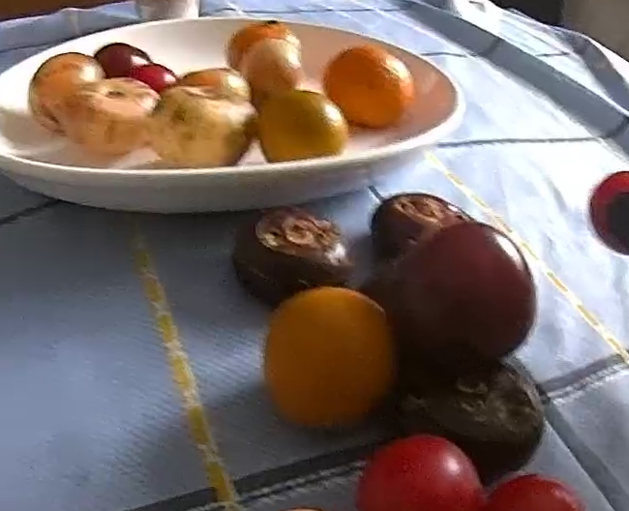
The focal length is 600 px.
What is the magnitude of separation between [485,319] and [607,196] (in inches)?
2.92

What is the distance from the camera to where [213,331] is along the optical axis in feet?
0.637

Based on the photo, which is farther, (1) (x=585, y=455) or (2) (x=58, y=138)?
(2) (x=58, y=138)

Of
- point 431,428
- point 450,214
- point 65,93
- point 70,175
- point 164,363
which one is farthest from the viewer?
point 65,93

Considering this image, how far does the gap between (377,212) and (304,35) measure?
8.77 inches

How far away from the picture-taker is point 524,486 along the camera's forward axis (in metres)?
0.126

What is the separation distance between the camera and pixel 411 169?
301 millimetres

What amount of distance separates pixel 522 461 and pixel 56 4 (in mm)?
1342

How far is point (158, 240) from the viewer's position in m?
0.234

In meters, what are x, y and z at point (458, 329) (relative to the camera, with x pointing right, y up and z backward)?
(0.037, -0.018, -0.148)

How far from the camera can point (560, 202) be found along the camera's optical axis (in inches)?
11.66

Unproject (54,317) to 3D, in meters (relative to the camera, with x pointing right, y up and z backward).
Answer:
(-0.091, -0.019, -0.195)

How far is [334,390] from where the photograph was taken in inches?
5.96

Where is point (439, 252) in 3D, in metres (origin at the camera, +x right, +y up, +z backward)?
(0.032, 0.002, -0.152)

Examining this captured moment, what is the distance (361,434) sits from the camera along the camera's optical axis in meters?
0.164

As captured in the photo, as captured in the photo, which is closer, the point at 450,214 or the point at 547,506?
the point at 547,506

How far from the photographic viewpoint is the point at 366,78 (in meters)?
0.293

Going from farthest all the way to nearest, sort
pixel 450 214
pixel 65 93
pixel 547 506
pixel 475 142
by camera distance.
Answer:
pixel 475 142 > pixel 65 93 > pixel 450 214 > pixel 547 506

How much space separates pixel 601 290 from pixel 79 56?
277mm

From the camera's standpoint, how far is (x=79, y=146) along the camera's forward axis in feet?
0.852

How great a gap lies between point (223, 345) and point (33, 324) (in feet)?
0.227

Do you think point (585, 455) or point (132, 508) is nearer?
point (132, 508)

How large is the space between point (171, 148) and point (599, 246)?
0.200 m
